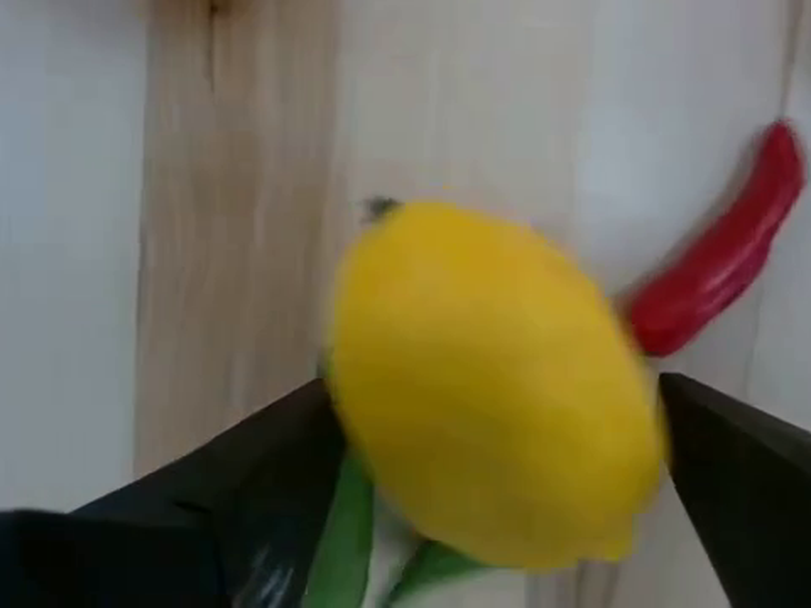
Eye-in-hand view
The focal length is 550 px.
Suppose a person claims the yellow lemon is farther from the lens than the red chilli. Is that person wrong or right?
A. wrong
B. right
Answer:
A
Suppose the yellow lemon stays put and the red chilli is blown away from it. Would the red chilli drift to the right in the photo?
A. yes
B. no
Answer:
A
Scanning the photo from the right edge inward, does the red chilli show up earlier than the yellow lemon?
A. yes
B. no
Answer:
A
